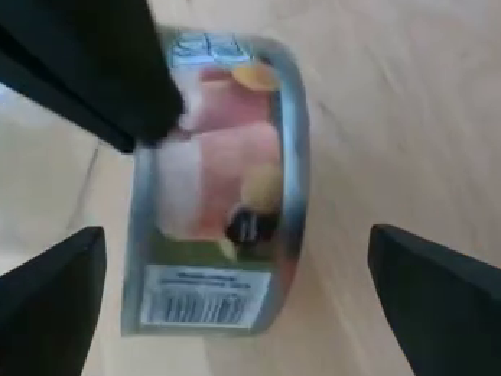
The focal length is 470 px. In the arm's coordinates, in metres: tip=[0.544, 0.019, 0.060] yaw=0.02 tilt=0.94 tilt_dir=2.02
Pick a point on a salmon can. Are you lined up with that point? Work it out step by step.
Salmon can: at (221, 178)
Spot straight below the gripper: (237, 240)
Gap right in the image ≈ 0.007 m (as if seen from straight overhead; perspective puts the point's pixel left of the landing spot)
Gap up in the image ≈ 0.006 m
Image right, in the arm's axes = (cos(yaw), sin(yaw)) = (cos(0.02), sin(0.02)) = (1.000, 0.020)
Image up, in the arm's axes = (-sin(yaw), cos(yaw)) = (-0.020, 1.000)
Move = gap right × image right + gap up × image up = 0.007 × (1.000, 0.020) + 0.006 × (-0.020, 1.000) = (0.007, 0.006) m
New position = tip + move = (0.544, 0.019) + (0.007, 0.006) = (0.551, 0.025) m
Distance to move = √(0.007² + 0.006²) = 0.009 m
Lined up (within 0.02 m)? 0.009 < 0.02, so yes
